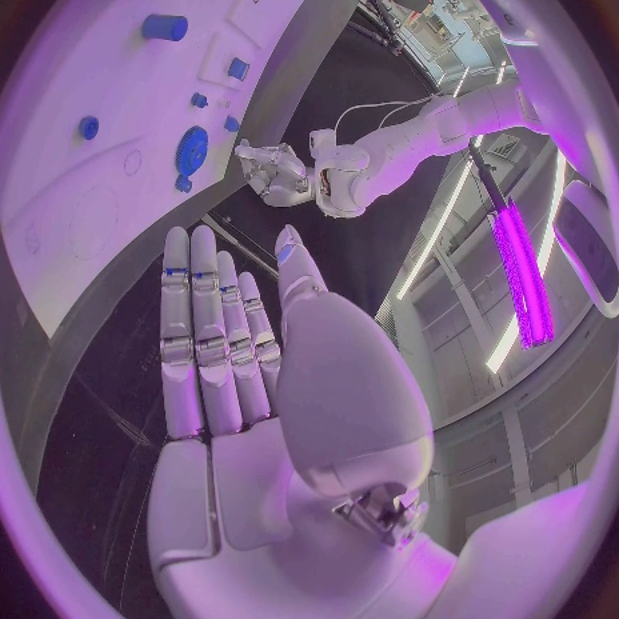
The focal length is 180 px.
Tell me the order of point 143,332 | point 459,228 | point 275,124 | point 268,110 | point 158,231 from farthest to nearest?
point 459,228 → point 143,332 → point 275,124 → point 268,110 → point 158,231

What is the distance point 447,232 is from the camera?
8.564 feet

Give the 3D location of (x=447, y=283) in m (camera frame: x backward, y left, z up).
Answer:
(-2.462, -2.287, 0.339)

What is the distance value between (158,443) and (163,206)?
66.2 centimetres

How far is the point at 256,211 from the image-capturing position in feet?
3.356

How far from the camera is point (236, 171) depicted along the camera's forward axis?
406 millimetres

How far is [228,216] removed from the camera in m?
0.983

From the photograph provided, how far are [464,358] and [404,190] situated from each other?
2065mm

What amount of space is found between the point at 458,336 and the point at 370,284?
6.466ft

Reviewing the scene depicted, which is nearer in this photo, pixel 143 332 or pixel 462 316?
pixel 143 332

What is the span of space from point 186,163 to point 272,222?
92.9cm

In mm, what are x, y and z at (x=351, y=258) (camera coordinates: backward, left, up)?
(-1257, -304, 296)

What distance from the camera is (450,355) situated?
213.1 cm

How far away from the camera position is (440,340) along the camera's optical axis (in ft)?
7.728

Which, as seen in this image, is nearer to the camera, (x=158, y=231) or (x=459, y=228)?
(x=158, y=231)

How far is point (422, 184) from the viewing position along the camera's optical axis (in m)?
1.104

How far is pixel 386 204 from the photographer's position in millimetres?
1137

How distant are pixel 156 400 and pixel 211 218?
0.818 metres

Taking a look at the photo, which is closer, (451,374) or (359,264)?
(359,264)

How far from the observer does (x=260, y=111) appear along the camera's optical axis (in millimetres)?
315

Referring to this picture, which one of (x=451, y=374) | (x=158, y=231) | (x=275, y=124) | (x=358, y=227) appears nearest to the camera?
(x=158, y=231)

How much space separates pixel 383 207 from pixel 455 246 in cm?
251.1

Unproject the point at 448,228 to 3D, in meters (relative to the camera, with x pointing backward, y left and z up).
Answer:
(-2.594, -2.558, 1.173)
